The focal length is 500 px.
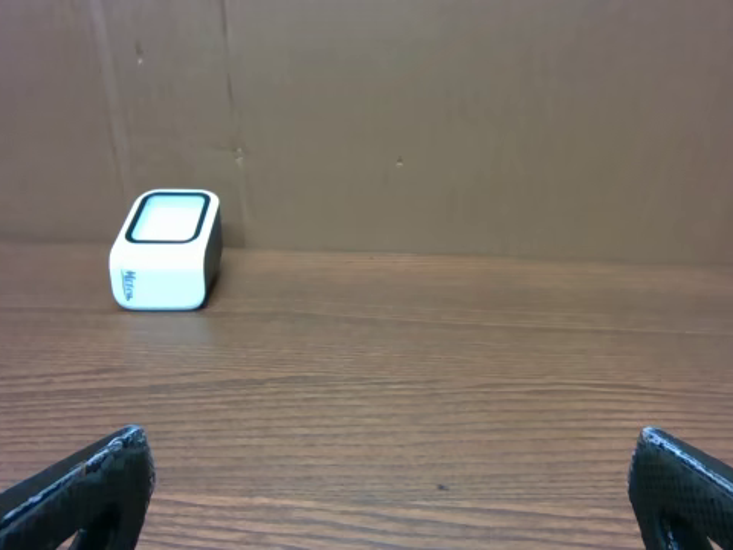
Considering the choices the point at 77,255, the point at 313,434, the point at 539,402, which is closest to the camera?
the point at 313,434

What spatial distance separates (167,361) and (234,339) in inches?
2.32

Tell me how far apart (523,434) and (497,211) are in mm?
325

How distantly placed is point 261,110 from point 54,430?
381mm

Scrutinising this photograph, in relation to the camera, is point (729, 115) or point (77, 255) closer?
point (729, 115)

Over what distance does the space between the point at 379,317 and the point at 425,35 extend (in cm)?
30.4

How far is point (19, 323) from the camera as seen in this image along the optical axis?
476mm

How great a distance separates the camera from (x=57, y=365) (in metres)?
0.415

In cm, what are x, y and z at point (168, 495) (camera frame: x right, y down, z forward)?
(-11.9, 13.3, 30.2)

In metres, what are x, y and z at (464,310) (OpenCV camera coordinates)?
(0.101, 0.037, 0.502)

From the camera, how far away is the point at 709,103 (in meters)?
0.534

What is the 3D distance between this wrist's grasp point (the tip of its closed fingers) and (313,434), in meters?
0.267

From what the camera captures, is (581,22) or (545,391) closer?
(545,391)

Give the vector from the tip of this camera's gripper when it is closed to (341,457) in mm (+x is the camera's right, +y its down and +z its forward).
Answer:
(-20, 86, 234)

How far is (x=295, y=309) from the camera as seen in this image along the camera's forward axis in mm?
503

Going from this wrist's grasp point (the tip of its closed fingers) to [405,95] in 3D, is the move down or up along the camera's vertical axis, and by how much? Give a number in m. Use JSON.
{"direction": "up", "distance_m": 0.236}

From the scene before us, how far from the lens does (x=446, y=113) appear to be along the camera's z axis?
559mm

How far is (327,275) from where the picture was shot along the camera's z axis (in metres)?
0.573

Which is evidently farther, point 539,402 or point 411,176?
point 411,176

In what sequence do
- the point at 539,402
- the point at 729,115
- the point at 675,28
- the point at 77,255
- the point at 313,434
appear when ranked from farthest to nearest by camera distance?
the point at 77,255
the point at 729,115
the point at 675,28
the point at 539,402
the point at 313,434

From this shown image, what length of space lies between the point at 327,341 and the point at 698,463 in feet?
1.277

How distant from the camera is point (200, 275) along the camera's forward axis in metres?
0.483

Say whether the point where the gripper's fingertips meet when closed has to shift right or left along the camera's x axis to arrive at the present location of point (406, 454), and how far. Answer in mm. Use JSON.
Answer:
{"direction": "right", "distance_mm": 23}

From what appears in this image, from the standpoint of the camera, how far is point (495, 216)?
60.7 cm

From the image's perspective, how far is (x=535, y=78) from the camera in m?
0.536

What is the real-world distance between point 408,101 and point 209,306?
1.017ft

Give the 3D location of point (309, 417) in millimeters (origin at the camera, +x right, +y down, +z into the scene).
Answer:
(-41, 104, 363)
